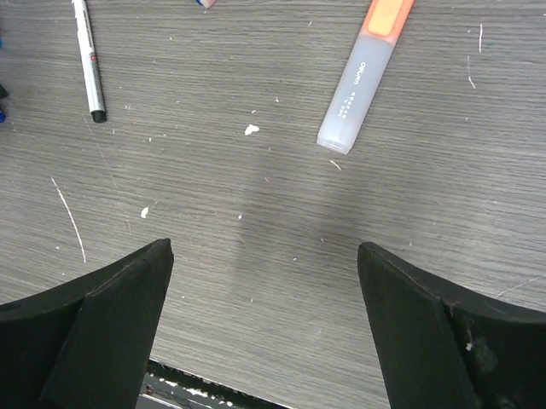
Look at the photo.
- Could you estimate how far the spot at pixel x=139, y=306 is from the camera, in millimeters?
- about 114 millimeters
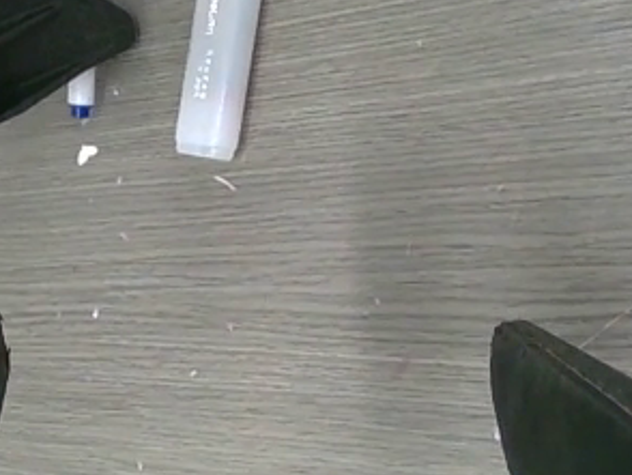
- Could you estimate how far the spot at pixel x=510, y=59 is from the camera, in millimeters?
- about 261 millimeters
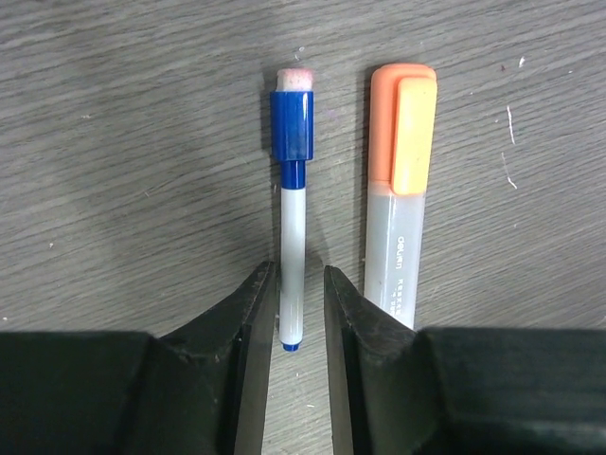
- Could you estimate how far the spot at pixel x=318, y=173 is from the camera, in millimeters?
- about 143 millimeters
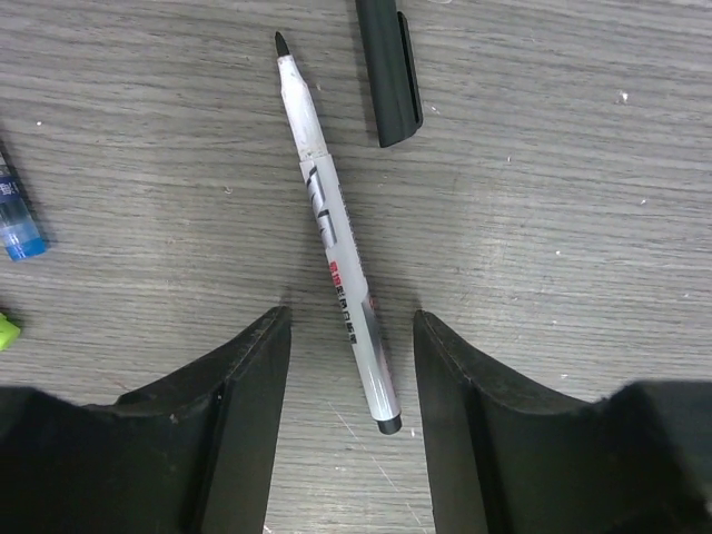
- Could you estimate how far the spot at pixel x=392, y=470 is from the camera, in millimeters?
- about 172 millimeters
